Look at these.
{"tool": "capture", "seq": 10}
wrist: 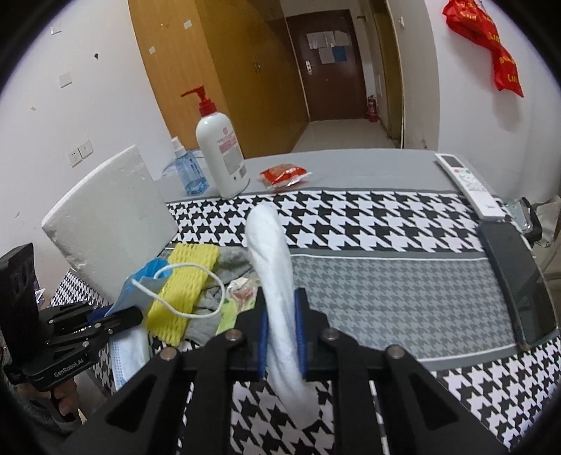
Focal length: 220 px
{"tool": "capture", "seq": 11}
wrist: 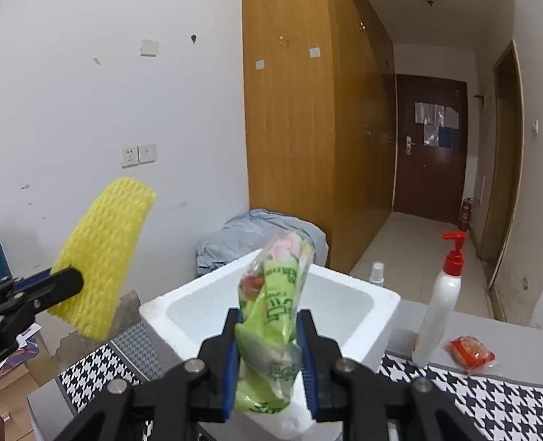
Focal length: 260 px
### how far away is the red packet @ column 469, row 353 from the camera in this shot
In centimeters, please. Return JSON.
{"value_cm": 26.7}

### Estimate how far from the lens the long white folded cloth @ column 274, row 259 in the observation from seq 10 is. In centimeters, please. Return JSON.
{"value_cm": 10.9}

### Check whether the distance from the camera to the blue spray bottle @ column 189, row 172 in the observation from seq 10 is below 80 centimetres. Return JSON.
{"value": true}

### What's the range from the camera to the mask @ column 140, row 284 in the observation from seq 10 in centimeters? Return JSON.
{"value_cm": 12.4}

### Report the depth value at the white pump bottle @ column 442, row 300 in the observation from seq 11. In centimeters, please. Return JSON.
{"value_cm": 25.9}

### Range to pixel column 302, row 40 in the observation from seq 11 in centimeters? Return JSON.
{"value_cm": 119.2}

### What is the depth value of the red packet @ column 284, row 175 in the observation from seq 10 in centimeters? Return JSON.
{"value_cm": 32.2}

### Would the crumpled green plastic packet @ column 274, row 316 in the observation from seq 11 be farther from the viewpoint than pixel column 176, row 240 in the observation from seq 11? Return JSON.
{"value": false}

